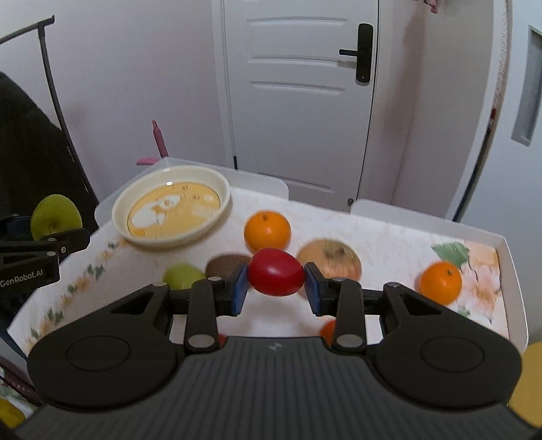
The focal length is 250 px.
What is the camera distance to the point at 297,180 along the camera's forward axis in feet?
4.830

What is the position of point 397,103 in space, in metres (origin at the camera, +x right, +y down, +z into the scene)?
(0.562, -0.475, 0.980)

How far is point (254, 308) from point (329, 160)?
1.144m

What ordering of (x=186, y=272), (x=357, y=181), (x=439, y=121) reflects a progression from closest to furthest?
(x=186, y=272) < (x=439, y=121) < (x=357, y=181)

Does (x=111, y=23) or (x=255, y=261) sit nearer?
(x=255, y=261)

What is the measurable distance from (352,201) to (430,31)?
1006 mm

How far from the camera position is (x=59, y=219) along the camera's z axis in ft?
0.505

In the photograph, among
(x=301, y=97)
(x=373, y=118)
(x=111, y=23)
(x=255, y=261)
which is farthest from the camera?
(x=301, y=97)

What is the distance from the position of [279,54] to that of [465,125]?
39.38 inches

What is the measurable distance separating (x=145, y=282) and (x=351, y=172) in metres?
1.192

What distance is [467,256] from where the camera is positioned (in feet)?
0.980

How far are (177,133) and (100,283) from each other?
98.1 centimetres

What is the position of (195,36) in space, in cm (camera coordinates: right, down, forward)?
(-38.1, -84.0, 98.2)

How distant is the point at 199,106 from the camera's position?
1200 mm

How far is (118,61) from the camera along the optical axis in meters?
0.676

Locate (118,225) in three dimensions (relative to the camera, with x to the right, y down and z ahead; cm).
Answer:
(-23.8, 2.7, 33.6)

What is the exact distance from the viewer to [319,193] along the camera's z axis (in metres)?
1.463

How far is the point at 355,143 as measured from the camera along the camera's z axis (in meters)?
1.187

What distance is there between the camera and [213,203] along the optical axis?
41.2cm

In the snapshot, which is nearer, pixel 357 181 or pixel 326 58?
pixel 326 58

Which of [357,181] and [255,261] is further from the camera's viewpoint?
[357,181]

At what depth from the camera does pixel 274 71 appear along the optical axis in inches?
44.48

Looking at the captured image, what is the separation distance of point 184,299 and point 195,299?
0.039ft
